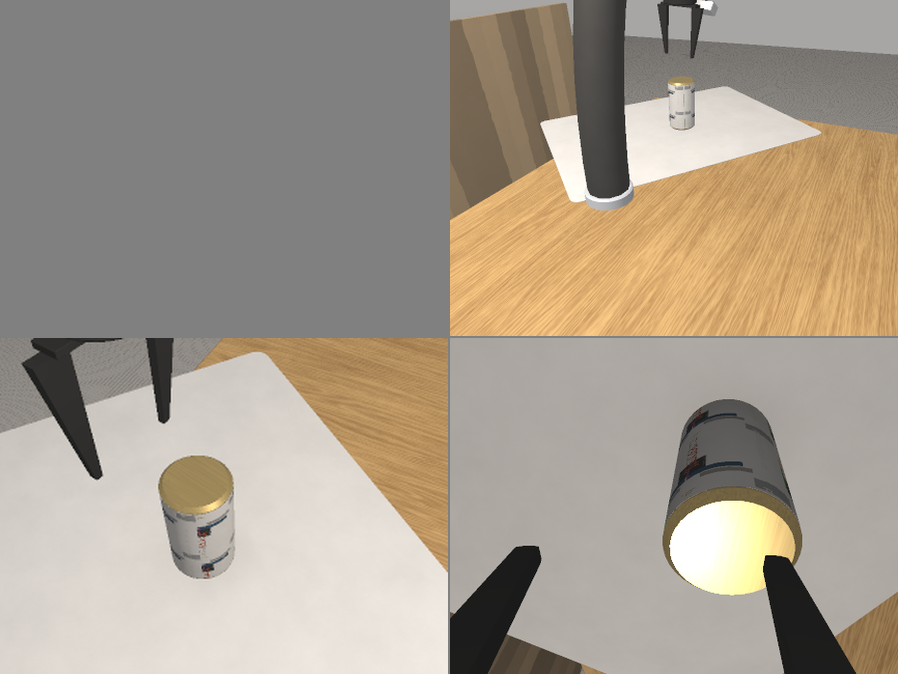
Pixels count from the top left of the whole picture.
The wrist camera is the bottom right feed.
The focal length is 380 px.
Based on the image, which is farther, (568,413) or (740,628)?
(740,628)

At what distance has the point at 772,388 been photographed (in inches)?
9.98

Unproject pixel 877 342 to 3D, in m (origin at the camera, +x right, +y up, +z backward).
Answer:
(0.125, 0.100, -0.232)

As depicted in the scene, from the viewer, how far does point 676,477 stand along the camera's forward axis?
8.06 inches

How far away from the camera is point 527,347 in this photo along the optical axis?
25.3 cm

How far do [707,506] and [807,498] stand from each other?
16.2cm

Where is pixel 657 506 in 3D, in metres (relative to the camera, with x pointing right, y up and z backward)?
(-0.014, 0.000, -0.317)

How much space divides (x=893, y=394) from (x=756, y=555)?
6.27 inches

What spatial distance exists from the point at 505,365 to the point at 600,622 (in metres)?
0.271

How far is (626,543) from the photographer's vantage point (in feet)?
1.126

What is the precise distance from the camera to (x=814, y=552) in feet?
1.081

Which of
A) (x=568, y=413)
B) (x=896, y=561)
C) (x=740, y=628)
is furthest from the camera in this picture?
(x=740, y=628)

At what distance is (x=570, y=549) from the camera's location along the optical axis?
0.354m

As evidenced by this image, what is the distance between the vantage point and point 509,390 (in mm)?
271

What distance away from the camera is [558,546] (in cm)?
35.4

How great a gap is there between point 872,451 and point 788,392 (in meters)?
0.078
